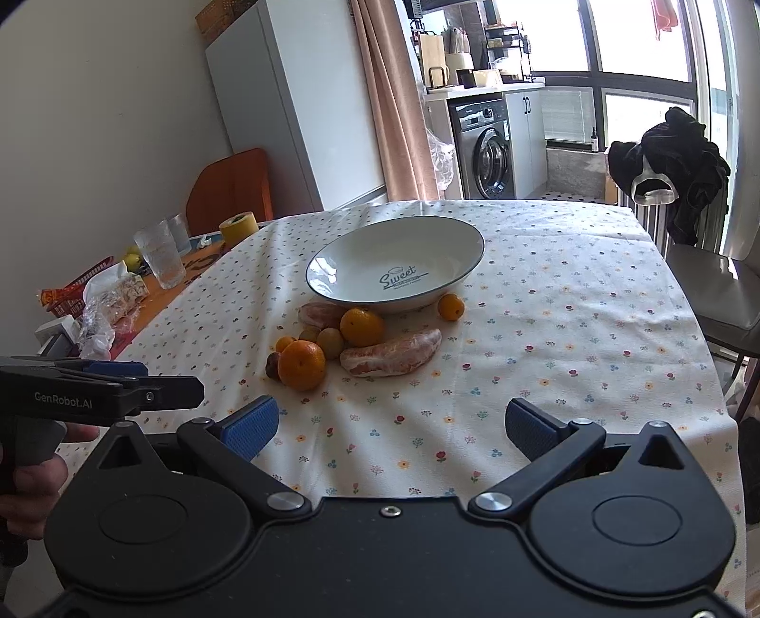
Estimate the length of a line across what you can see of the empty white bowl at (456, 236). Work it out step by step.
Real size ≈ 19.5 cm
Edges: (307, 283), (484, 248)
Size in the image = √((484 − 307)² + (283 − 248)²) = 180 px
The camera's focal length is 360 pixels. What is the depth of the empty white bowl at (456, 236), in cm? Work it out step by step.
Depth = focal length × real size ÷ size in the image = 360 × 19.5 ÷ 180 = 39.0 cm
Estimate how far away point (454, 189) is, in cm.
166.5
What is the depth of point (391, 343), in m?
0.300
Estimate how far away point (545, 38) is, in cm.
190.9
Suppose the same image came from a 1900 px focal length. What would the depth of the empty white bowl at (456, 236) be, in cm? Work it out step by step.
Depth = focal length × real size ÷ size in the image = 1900 × 19.5 ÷ 180 = 205.8 cm
